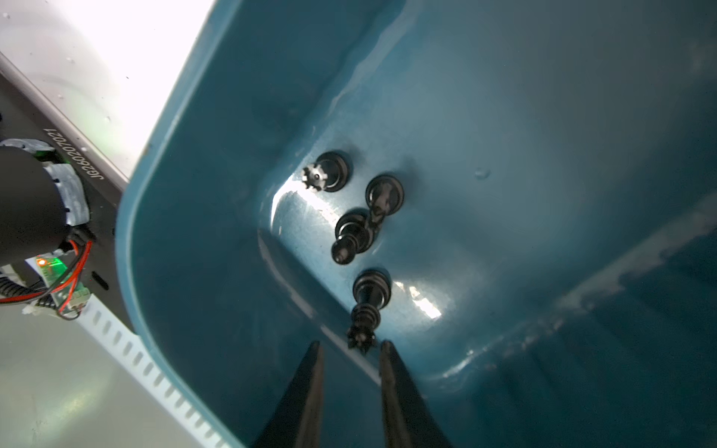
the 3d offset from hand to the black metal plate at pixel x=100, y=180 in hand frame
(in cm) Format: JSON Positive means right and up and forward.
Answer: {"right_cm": -15.1, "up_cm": 3.4, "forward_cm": 8.5}
